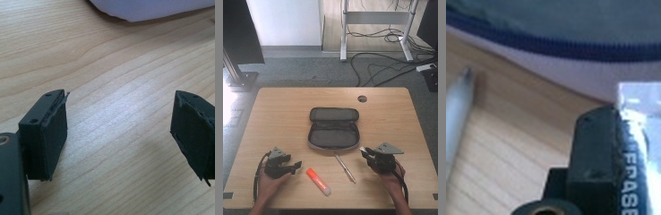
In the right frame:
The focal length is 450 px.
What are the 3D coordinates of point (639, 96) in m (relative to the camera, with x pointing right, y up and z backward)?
(0.020, 0.003, -0.104)

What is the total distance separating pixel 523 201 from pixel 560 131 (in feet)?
0.114

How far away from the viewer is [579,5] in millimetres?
233

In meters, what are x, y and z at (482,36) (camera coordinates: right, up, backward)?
(-0.027, 0.028, -0.180)

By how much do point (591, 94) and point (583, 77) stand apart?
0.013m

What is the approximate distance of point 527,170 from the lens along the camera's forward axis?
0.179 metres

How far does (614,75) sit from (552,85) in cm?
5.1

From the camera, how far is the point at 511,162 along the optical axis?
184 millimetres

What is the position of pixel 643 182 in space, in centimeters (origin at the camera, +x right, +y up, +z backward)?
(1.9, -1.5, -9.0)

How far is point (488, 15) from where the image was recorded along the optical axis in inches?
8.93

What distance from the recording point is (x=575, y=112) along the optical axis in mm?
195

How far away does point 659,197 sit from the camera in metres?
0.088

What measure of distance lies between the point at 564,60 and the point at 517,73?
0.184 feet

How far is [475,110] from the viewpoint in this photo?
0.206m

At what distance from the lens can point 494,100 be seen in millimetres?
208

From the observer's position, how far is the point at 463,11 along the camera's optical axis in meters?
0.227
